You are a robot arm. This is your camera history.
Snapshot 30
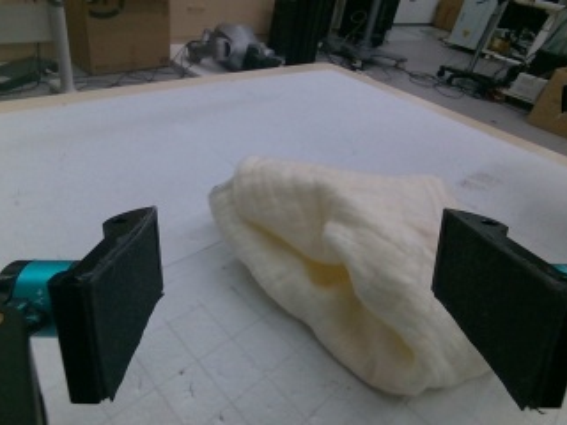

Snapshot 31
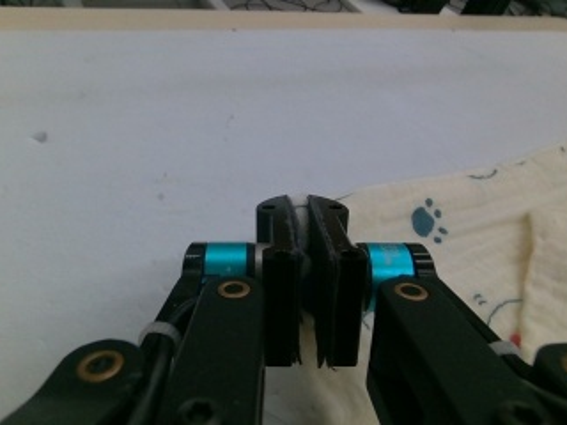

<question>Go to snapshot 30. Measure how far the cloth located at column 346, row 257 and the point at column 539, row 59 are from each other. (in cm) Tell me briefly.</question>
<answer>Somewhere around 373.6 cm.</answer>
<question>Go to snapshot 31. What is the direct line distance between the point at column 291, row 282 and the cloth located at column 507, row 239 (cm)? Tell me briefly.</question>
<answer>They're about 13.7 cm apart.</answer>
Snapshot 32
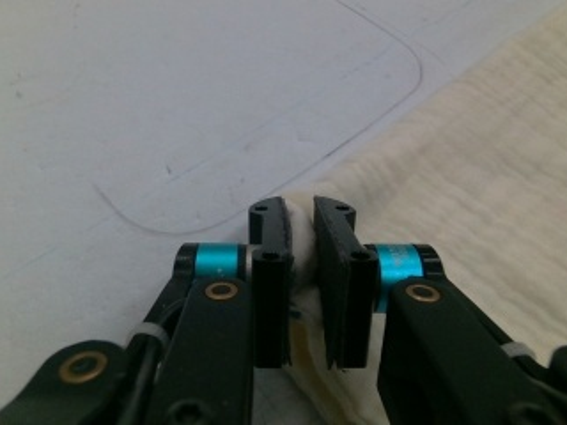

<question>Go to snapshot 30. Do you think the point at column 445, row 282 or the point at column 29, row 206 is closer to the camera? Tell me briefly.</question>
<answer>The point at column 445, row 282 is in front.</answer>
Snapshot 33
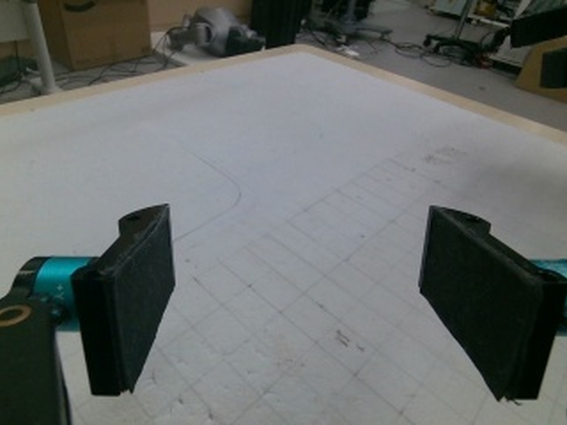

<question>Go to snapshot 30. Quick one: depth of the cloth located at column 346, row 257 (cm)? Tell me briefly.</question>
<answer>16.2 cm or so.</answer>
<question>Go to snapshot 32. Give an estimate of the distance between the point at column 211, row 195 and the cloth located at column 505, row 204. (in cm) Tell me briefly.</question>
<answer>I get 9.8 cm.</answer>
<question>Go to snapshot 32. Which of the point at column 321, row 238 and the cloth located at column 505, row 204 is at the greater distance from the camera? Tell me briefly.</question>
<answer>The cloth located at column 505, row 204, I'd say.</answer>
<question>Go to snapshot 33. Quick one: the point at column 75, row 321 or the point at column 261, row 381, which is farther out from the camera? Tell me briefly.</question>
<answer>The point at column 261, row 381, I'd say.</answer>
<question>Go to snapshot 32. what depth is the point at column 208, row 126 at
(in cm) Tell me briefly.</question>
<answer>14.1 cm from the camera.</answer>
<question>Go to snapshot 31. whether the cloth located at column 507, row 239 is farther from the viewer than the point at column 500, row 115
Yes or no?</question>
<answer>No</answer>
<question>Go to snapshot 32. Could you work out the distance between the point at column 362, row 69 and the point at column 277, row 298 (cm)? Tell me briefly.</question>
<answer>About 12.3 cm.</answer>
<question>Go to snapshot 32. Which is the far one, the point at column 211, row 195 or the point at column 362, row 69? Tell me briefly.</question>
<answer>the point at column 362, row 69</answer>
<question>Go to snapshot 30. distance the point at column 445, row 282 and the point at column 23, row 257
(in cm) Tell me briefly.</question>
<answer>That's roughly 19.9 cm.</answer>
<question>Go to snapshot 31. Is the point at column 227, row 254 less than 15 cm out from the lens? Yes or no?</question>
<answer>Yes</answer>
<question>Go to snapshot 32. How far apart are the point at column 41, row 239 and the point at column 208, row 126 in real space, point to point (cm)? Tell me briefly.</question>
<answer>Around 6.7 cm.</answer>
